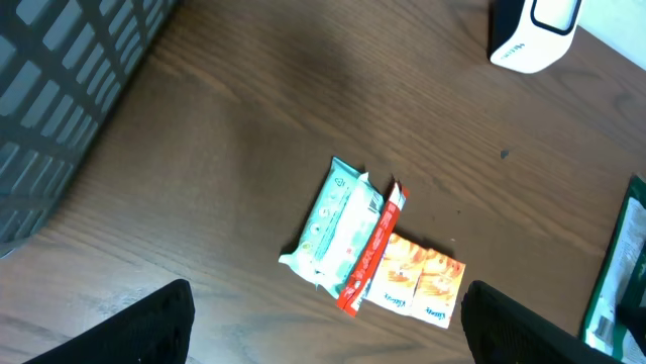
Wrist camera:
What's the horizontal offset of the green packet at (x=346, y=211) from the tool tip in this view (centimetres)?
2.2 cm to the right

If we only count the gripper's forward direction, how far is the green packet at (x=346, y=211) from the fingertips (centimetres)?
approx. 22.0 cm

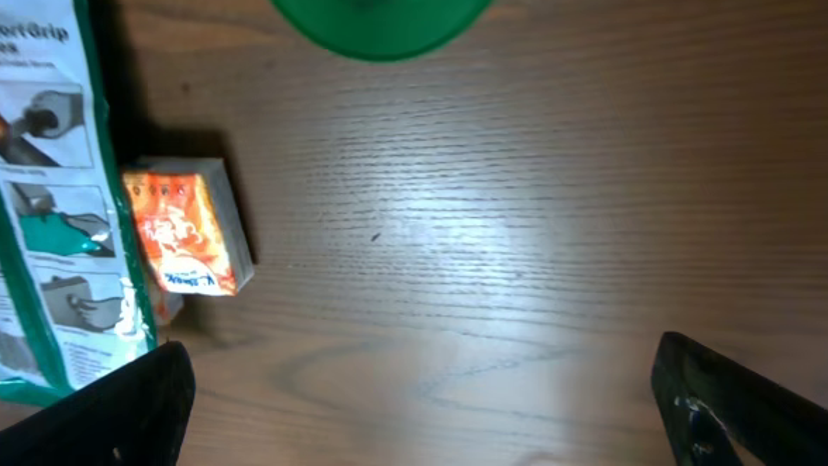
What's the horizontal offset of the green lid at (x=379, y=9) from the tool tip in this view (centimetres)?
0.9 cm to the left

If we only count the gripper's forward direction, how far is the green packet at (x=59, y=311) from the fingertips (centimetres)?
approx. 13.1 cm

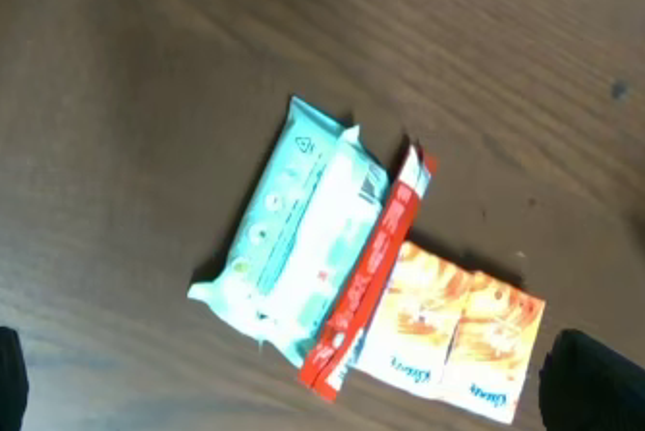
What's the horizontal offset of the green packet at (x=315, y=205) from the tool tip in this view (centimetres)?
2.0 cm to the right

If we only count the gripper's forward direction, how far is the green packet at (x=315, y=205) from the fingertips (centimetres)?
approx. 21.8 cm

